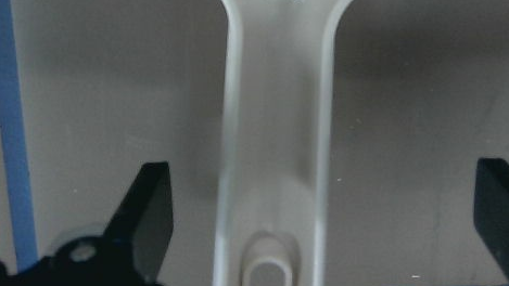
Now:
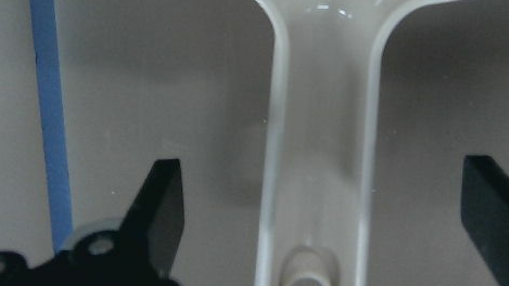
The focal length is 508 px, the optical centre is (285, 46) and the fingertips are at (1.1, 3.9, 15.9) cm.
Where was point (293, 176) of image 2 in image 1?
[250, 164]
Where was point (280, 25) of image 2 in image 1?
[233, 9]
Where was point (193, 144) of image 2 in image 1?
[157, 139]
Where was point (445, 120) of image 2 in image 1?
[407, 109]
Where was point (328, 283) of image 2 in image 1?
[289, 267]
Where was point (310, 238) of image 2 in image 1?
[271, 224]
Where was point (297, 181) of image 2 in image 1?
[255, 169]
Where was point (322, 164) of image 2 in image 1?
[279, 151]
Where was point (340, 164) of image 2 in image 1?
[297, 151]
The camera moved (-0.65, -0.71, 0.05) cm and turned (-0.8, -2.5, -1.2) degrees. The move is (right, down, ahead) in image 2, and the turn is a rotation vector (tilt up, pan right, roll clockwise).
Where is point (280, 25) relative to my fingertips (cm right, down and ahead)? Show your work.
In image 1: (233, 9)
Lens distortion: small
With the camera's turn undone = (233, 9) rotated by (0.8, 2.5, 1.2) degrees = (256, 1)
Shift in x = 256 - 280 = -24 px
Pixels from centre = 256 - 285 = -29 px
Depth = (focal length * move right - pixels from centre * move ahead) / shift = (508 * (-0.65) - (-29) * 0.05) / (-24) = (-330.2 - (-1.45)) / (-24) = -328.75 / (-24) = 13.7 cm
Right of the camera = (x - centre x) * depth / focal length = (280 - 285) * 13.7 / 508 = -0.1 cm
Down from the camera = (y - centre y) * depth / focal length = (25 - 46) * 13.7 / 508 = -0.6 cm
Offset = (right, down, depth) - fingertips = (-0.1, -0.6, 13.7) - (1.1, 3.9, 15.9) = (-1.2, -4.5, -2.2) cm
Between the fingers? no
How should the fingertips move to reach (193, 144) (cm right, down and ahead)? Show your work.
In image 1: (157, 139)
Lens distortion: small
With the camera's turn undone = (157, 139) rotated by (0.8, 2.5, 1.2) degrees = (179, 128)
Shift in y = 128 - 144 = -16 px
Pixels from centre = 128 - 46 = 82 px
Depth = (focal length * move down - pixels from centre * move ahead) / shift = (508 * (-0.71) - 82 * 0.05) / (-16) = (-360.68 - 4.1) / (-16) = -364.78 / (-16) = 22.8 cm
Right of the camera = (x - centre x) * depth / focal length = (193 - 285) * 22.8 / 508 = -4.1 cm
Down from the camera = (y - centre y) * depth / focal length = (144 - 46) * 22.8 / 508 = 4.4 cm
Offset = (right, down, depth) - fingertips = (-4.1, 4.4, 22.8) - (1.1, 3.9, 15.9) = (-5.2, 0.5, 6.9) cm
Between the fingers? no
